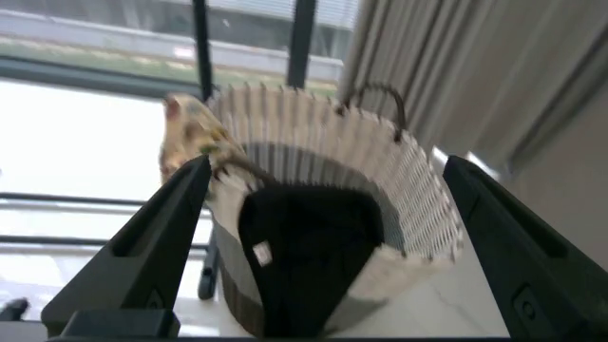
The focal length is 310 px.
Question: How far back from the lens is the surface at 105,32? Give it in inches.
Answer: 44.5in

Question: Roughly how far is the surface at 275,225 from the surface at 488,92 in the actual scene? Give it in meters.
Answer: 1.134m

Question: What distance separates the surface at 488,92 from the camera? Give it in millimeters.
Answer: 1124mm

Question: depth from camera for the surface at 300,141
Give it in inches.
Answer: 26.9in

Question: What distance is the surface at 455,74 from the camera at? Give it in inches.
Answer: 42.2in

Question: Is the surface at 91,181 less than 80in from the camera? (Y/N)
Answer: Y

